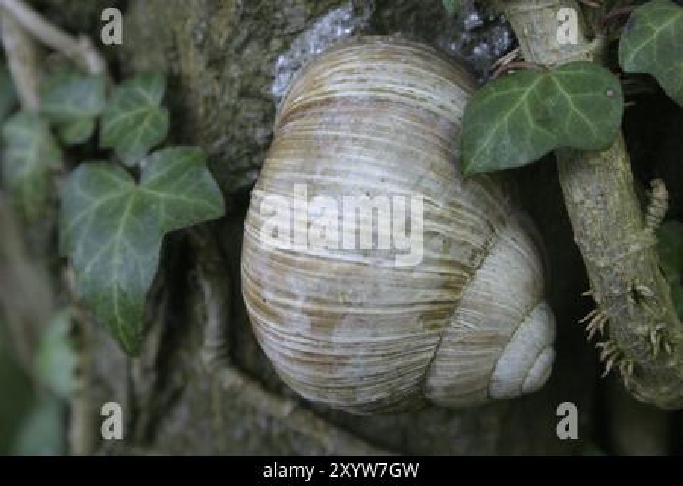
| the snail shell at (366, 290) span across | 3.7 cm |
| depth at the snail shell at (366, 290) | 12.5 cm |
